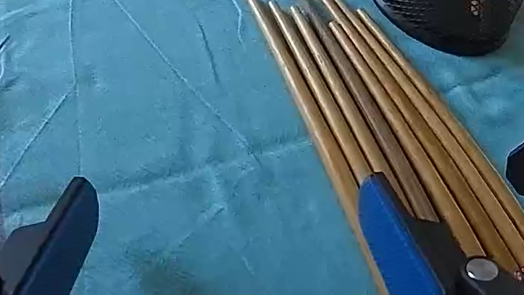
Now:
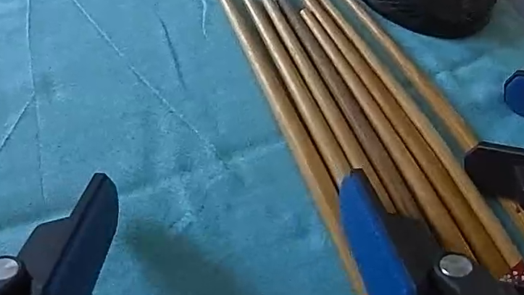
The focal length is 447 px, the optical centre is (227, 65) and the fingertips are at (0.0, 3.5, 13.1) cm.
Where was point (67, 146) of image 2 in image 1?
[105, 132]
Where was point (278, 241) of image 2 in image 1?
[303, 231]
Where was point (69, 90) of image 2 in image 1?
[109, 82]
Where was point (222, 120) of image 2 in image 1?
[255, 117]
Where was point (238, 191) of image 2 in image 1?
[268, 183]
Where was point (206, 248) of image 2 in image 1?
[234, 234]
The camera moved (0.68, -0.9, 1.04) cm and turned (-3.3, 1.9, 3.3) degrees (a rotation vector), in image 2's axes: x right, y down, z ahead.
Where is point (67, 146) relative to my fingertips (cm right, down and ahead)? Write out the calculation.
In image 1: (105, 132)
Lens distortion: small
Corrected for the turn = (105, 132) rotated by (3.3, -1.9, -3.3) degrees = (93, 114)
Parallax in y = 114 - 146 = -32 px
Pixels from centre = 114 - 65 = 49 px
Depth = (focal length · move down - pixels from centre · move ahead) / parallax = (447 · (-0.9) - 49 · 1.04) / (-32) = (-402.3 - 50.96) / (-32) = -453.26 / (-32) = 14.2 cm
Right of the camera ≈ -5.4 cm
Down from the camera ≈ 2.7 cm
From the fingertips = (right, down, depth) - fingertips = (-5.4, 2.7, 14.2) - (0.0, 3.5, 13.1) = (-5.4, -0.8, 1.1) cm
Between the fingers? no
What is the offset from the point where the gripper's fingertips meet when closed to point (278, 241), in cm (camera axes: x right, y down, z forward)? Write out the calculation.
In image 1: (303, 231)
Lens distortion: significant, but it mostly cancels in the depth
Corrected for the turn = (303, 231) rotated by (3.3, -1.9, -3.3) degrees = (295, 197)
Parallax in y = 197 - 241 = -44 px
Pixels from centre = 197 - 65 = 132 px
Depth = (focal length · move down - pixels from centre · move ahead) / parallax = (447 · (-0.9) - 132 · 1.04) / (-44) = (-402.3 - 137.28) / (-44) = -539.58 / (-44) = 12.3 cm
Right of the camera ≈ 1.5 cm
Down from the camera ≈ 5.1 cm
From the fingertips = (right, down, depth) - fingertips = (1.5, 5.1, 12.3) - (0.0, 3.5, 13.1) = (1.5, 1.6, -0.8) cm
Between the fingers? maybe
